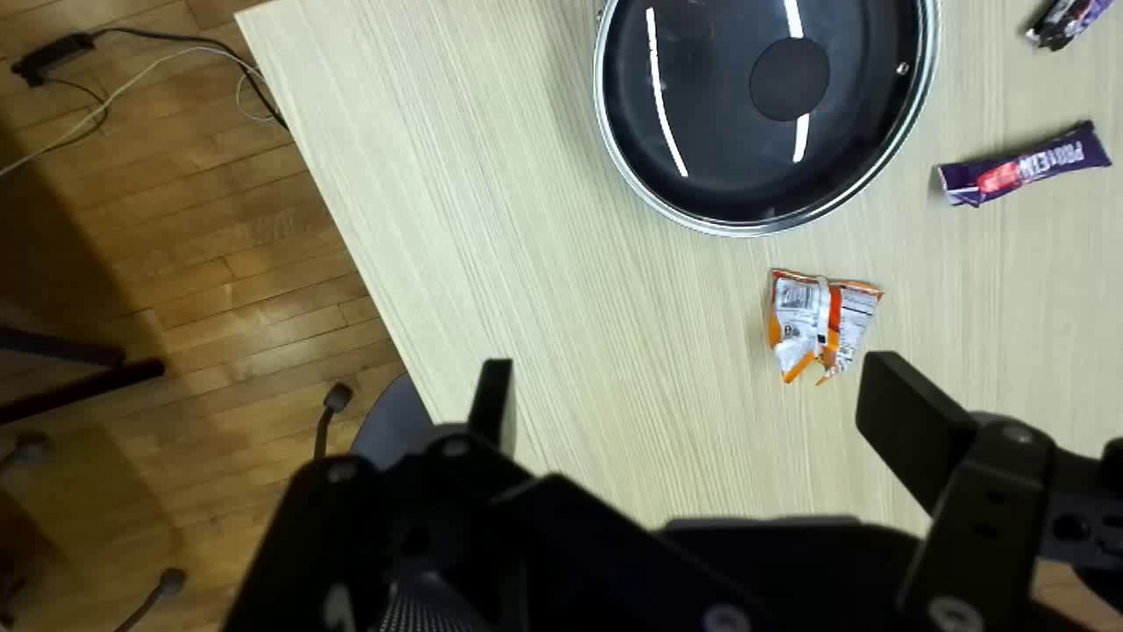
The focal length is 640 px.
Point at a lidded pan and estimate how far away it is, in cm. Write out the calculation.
Pixel: (718, 122)
Edges: (597, 118), (916, 118)
Apparent size = 916 - 597 = 319 px
Physical size ≈ 27.4 cm
Depth = focal length · physical size / apparent size = 640 · 27.4 / 319 = 55.0 cm
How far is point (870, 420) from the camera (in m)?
0.16
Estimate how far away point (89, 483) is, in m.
1.62
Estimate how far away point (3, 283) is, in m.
1.37
